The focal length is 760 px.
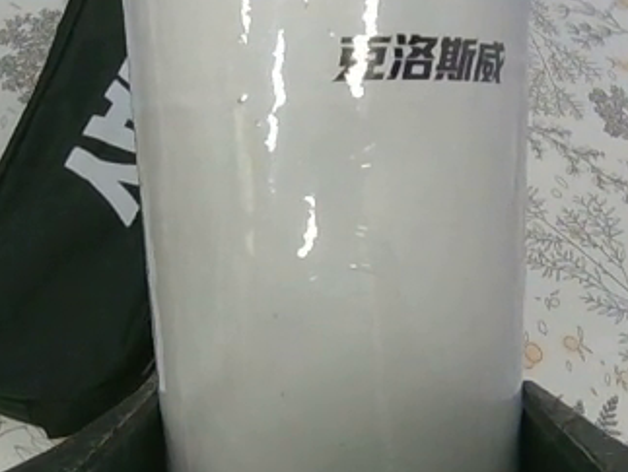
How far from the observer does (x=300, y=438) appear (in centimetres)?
9.7

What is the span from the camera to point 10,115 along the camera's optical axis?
1.514ft

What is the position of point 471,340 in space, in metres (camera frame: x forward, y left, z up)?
(0.101, -0.021, -0.014)

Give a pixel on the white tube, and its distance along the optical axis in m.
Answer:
[321,220], 0.094 m

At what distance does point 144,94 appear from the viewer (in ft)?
0.34

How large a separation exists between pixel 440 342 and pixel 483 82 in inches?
1.34

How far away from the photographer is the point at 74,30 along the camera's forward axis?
0.49 m

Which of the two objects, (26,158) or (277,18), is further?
(26,158)

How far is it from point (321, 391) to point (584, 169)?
433mm

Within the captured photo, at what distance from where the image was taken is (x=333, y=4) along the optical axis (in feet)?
0.30

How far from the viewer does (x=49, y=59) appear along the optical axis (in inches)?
18.89

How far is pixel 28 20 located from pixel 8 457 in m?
0.30

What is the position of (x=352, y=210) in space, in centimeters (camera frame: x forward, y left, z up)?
(9.4, -0.5, 0.3)

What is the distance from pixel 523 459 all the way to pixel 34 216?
0.34 meters

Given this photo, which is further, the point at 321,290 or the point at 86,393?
the point at 86,393

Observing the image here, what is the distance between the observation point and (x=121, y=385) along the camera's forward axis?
351mm

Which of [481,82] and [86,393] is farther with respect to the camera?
[86,393]

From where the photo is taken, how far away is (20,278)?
380 mm
